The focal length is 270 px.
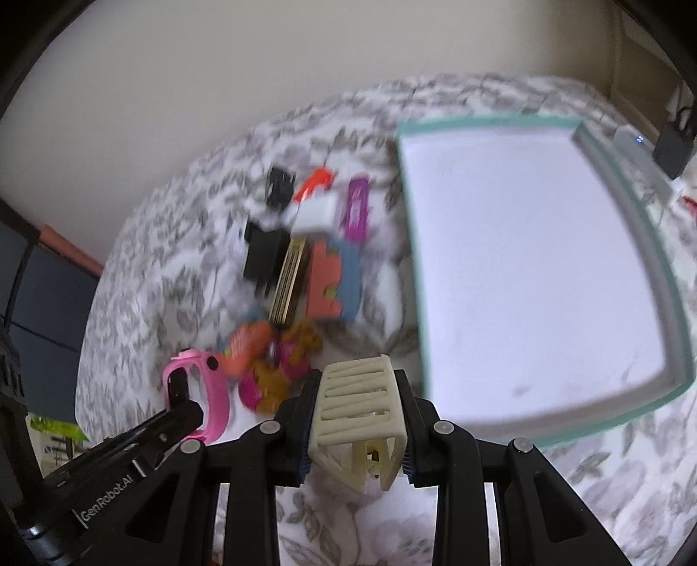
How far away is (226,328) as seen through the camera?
0.833 feet

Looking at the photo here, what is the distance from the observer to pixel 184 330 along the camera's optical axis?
10.98 inches

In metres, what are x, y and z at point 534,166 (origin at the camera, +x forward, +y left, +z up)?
(0.194, -0.180, 0.139)

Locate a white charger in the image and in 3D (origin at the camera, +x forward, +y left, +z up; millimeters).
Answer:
[316, 216], at (229, 33, 81)

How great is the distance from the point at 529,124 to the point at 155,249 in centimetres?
60.7

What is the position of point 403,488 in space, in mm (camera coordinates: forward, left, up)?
(150, -34, -124)

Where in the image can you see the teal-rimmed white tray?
(671,279)

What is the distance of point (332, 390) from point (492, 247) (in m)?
0.165

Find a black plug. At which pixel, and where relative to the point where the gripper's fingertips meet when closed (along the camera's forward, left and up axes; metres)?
(264, 257), offset (0.103, 0.082, 0.081)

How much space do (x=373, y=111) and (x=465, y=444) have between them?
399 millimetres

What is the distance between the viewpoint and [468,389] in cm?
15.9

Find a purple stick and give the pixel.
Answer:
(357,209)

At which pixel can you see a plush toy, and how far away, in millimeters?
[279, 375], 186 millimeters

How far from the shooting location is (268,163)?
1.100 feet

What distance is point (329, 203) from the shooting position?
23.0cm

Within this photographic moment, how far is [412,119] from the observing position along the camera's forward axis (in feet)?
0.894

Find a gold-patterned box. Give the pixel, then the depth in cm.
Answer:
(290, 279), 22.0 cm

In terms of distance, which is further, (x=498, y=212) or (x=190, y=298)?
(x=190, y=298)

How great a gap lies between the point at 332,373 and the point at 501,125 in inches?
11.61

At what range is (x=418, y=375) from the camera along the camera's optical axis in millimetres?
177

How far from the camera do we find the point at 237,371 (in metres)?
0.210

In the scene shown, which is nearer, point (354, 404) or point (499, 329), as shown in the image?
point (354, 404)
